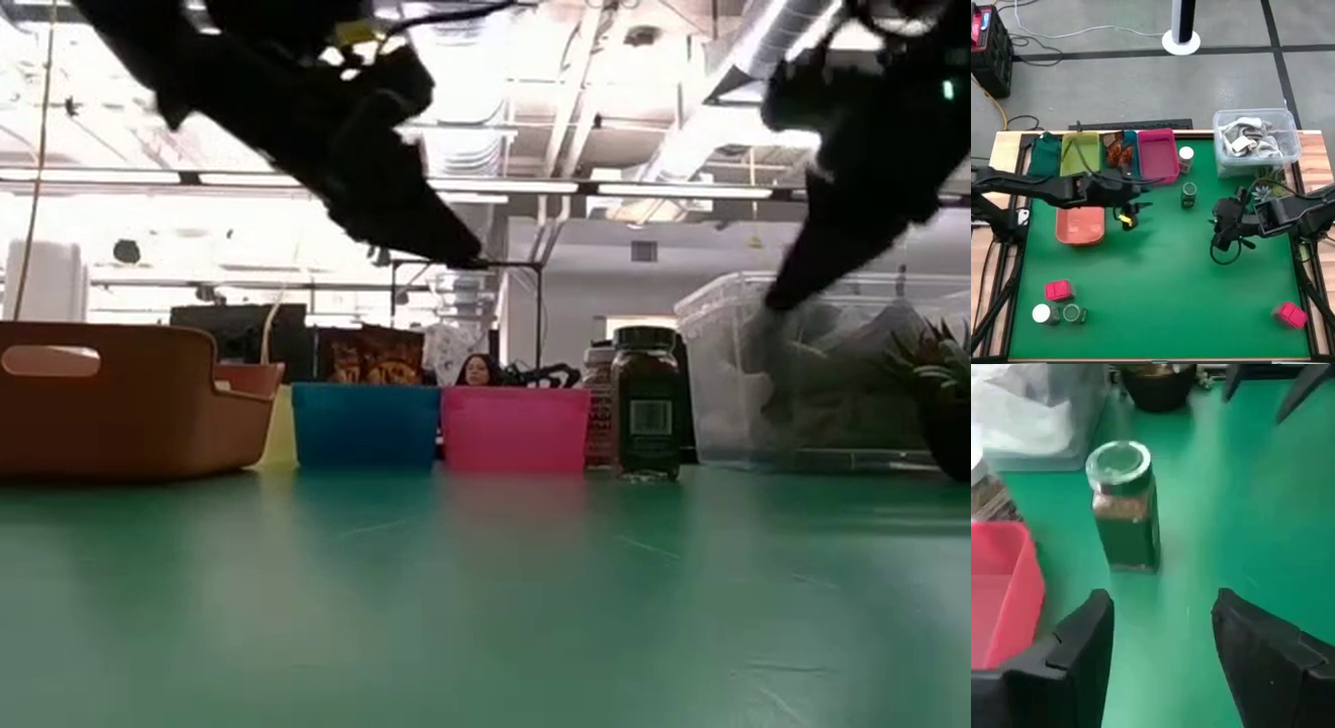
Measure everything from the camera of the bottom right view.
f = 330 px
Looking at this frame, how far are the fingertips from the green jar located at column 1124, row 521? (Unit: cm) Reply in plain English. Around 13.0 centimeters to the green jar located at column 1124, row 521.
